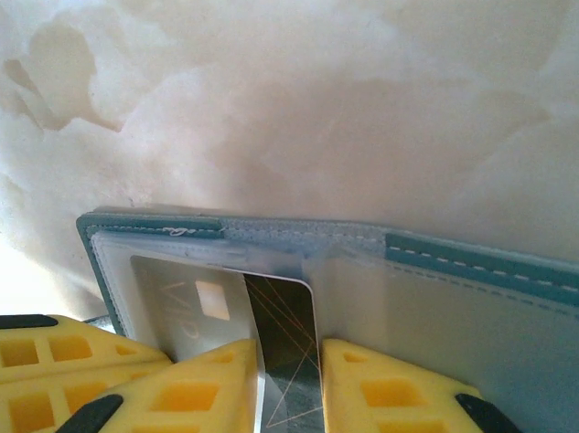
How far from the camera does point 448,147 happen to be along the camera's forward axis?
0.205 feet

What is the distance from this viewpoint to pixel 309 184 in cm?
7.7

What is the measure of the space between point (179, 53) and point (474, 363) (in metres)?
0.091

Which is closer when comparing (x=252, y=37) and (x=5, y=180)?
(x=252, y=37)

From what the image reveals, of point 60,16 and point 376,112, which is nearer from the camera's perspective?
point 376,112

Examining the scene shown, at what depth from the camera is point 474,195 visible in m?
0.064

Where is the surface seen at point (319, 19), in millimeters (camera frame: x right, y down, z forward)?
(5, -35, 63)

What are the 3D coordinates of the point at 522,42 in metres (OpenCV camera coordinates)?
(0.034, -0.026, 0.053)

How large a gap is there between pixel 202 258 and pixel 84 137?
0.170 ft

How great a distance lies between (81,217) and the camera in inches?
4.44

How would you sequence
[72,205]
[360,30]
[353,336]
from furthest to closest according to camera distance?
[72,205] → [353,336] → [360,30]

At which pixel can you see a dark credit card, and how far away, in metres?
(286, 335), 0.088 metres

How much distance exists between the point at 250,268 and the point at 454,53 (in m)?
0.059

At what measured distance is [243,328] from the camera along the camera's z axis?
0.093 m

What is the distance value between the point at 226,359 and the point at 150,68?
0.069 meters

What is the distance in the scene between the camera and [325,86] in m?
0.068

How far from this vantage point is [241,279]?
3.42 inches

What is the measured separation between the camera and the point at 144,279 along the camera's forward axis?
0.342 ft
